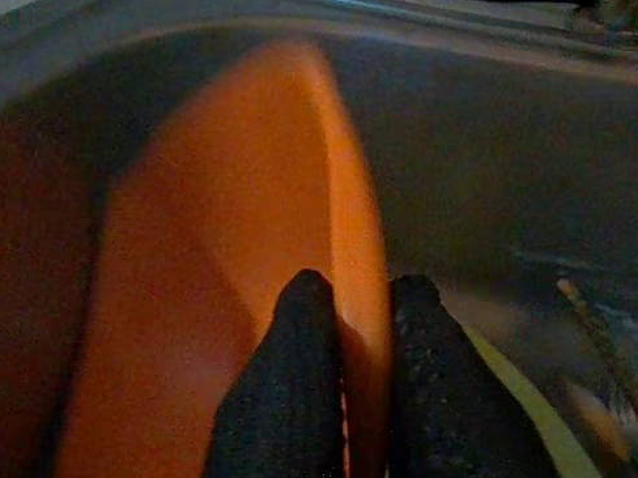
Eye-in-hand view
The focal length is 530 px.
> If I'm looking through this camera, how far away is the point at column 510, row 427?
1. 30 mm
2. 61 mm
2
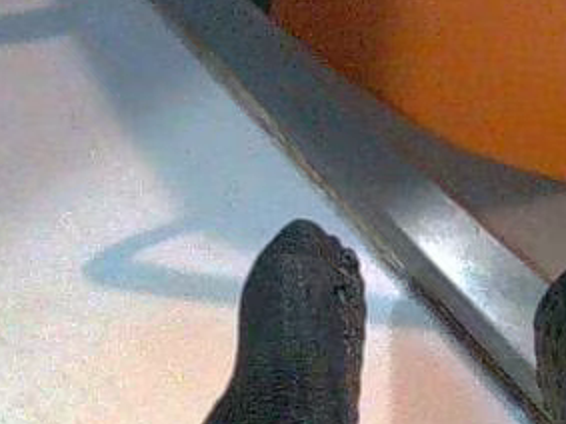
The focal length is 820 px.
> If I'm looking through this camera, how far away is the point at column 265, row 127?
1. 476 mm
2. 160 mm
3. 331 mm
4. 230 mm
4
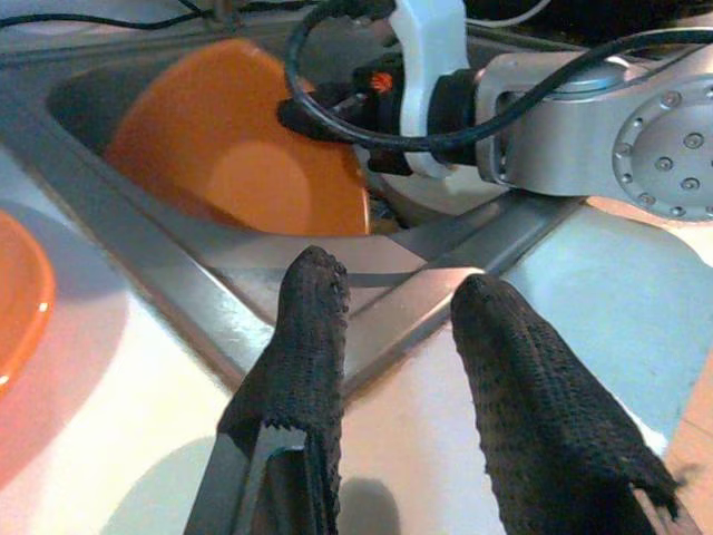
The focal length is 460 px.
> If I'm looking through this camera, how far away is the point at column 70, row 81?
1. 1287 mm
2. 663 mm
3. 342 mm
3
